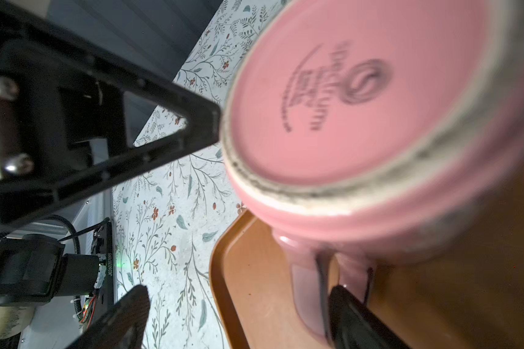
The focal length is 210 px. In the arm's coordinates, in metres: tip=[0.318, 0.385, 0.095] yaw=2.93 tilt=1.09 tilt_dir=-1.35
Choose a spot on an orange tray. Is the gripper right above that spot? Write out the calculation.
Orange tray: pixel (460, 304)
Where the gripper would land: (304, 293)
Offset right in the picture ≈ 0.081 m
Offset up in the picture ≈ -0.004 m
Picture right, in the arm's axes = (cos(yaw), sin(yaw)) = (cos(2.93), sin(2.93)) = (-0.978, 0.210)
Picture up, in the arm's axes = (-sin(yaw), cos(yaw)) = (-0.210, -0.978)
Move = offset right × picture right + offset up × picture up = 0.081 × (-0.978, 0.210) + (-0.004) × (-0.210, -0.978) = (-0.078, 0.021) m
New position = tip + move = (0.318, 0.385) + (-0.078, 0.021) = (0.240, 0.406) m
Length of the move = √((-0.078)² + 0.021²) = 0.081 m
Lined up (within 0.02 m)? 0.081 ≥ 0.02, so no
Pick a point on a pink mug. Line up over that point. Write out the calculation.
Pink mug: pixel (382, 115)
Where the gripper would land: (304, 293)
Offset right in the picture ≈ 0.070 m
Offset up in the picture ≈ 0.033 m
Picture right, in the arm's axes = (cos(yaw), sin(yaw)) = (cos(2.93), sin(2.93)) = (-0.978, 0.210)
Picture up, in the arm's axes = (-sin(yaw), cos(yaw)) = (-0.210, -0.978)
Move = offset right × picture right + offset up × picture up = 0.070 × (-0.978, 0.210) + 0.033 × (-0.210, -0.978) = (-0.075, -0.018) m
New position = tip + move = (0.318, 0.385) + (-0.075, -0.018) = (0.243, 0.367) m
Length of the move = √((-0.075)² + (-0.018)²) = 0.077 m
Lined up before moving (within 0.02 m)? 0.077 ≥ 0.02, so no
